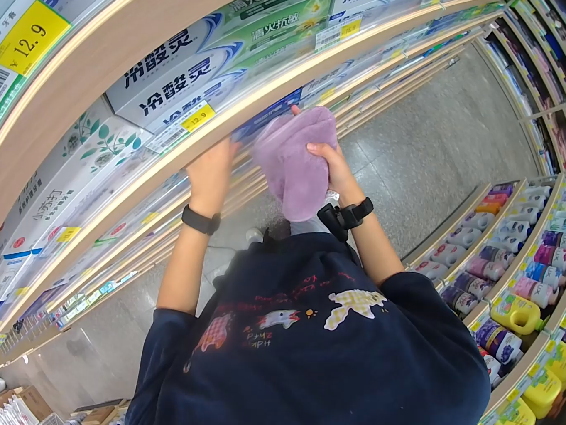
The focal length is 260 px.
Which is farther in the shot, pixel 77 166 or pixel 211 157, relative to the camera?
pixel 211 157

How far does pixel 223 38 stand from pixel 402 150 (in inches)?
64.75

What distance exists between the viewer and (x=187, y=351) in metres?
0.265

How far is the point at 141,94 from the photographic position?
0.551ft

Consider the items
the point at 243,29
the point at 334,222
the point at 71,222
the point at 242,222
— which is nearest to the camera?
the point at 243,29

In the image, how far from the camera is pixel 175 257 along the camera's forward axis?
1.185 feet

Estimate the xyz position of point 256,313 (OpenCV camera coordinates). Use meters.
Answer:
(-0.028, 0.117, 0.279)

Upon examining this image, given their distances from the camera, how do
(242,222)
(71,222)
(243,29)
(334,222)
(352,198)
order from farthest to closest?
(242,222)
(334,222)
(352,198)
(71,222)
(243,29)

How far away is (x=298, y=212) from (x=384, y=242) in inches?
6.15

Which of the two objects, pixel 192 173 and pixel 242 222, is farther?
pixel 242 222

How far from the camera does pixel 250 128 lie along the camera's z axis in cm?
39.5

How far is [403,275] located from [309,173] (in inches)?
8.74

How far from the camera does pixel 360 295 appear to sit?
0.891 feet

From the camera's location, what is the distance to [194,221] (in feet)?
1.164

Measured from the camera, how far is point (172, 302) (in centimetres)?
34.9

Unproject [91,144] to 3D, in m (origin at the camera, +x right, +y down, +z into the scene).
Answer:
(-0.162, -0.061, 0.168)

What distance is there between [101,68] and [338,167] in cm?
32.7

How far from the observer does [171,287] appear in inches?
13.92

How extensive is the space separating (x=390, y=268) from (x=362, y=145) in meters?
1.201

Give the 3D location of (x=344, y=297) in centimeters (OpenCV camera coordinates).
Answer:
(7.1, 9.2, 26.4)

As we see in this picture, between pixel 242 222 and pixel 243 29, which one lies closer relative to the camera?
pixel 243 29

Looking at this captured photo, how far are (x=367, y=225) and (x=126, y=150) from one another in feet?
1.182

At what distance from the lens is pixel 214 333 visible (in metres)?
0.255
